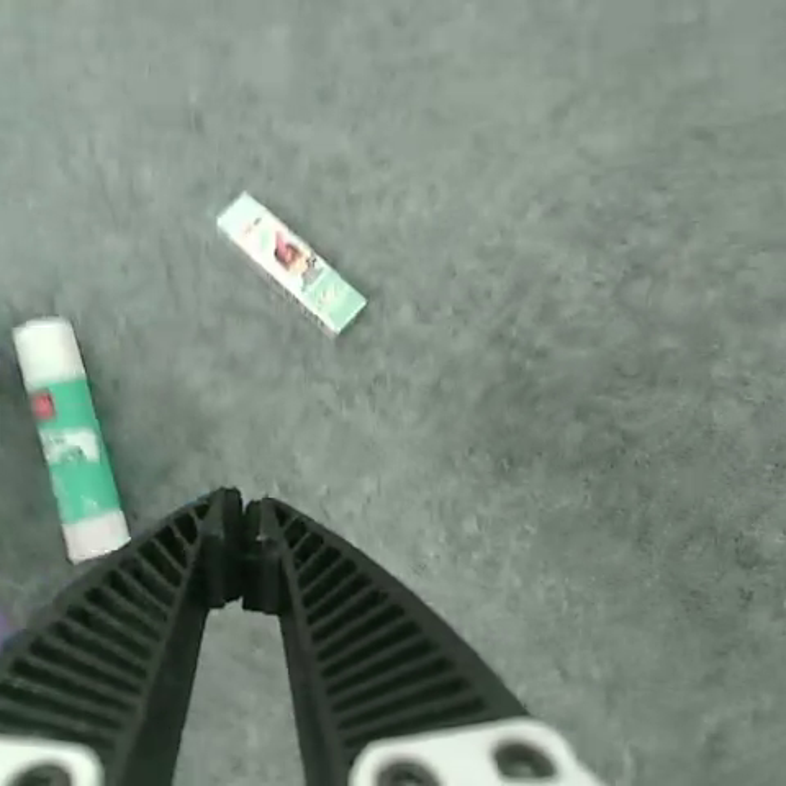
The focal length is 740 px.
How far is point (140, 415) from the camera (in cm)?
26.9
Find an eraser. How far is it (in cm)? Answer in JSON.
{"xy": [282, 254], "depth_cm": 28.1}
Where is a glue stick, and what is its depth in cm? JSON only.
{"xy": [46, 343], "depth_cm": 26.3}
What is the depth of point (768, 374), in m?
0.278
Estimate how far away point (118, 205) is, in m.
0.286
